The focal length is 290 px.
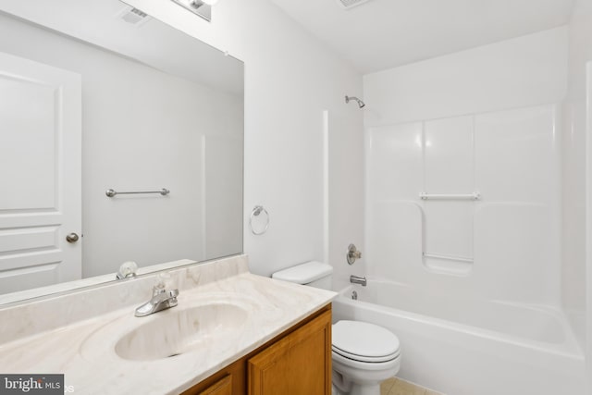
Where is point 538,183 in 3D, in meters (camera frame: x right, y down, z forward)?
(1.78, -0.10, 2.11)

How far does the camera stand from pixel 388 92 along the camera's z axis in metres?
2.73

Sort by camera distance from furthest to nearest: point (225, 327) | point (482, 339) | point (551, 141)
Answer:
1. point (551, 141)
2. point (482, 339)
3. point (225, 327)

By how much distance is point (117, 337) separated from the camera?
83cm

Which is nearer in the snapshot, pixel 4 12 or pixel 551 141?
pixel 4 12

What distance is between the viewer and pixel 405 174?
2.64 meters

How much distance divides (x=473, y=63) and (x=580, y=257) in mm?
1624

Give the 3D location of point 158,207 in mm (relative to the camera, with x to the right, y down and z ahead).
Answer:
(-569, 42, 1188)

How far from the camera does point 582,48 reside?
1607 millimetres

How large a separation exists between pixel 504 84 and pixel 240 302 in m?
2.50

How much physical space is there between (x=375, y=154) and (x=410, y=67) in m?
0.83

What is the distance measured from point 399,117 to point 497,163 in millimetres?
892

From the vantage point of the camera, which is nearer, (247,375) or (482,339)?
(247,375)

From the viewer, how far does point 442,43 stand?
225 cm

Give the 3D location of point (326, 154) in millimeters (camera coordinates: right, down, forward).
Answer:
(240, -330, 2225)

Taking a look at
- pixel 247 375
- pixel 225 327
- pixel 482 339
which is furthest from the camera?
pixel 482 339

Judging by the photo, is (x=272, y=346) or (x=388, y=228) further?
(x=388, y=228)

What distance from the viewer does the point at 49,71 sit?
890mm

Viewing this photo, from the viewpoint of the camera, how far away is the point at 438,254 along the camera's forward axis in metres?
2.46

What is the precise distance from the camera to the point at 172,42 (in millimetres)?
1255

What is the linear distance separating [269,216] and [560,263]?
2.08 metres

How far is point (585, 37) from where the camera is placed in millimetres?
1530

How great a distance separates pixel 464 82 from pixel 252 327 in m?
2.53
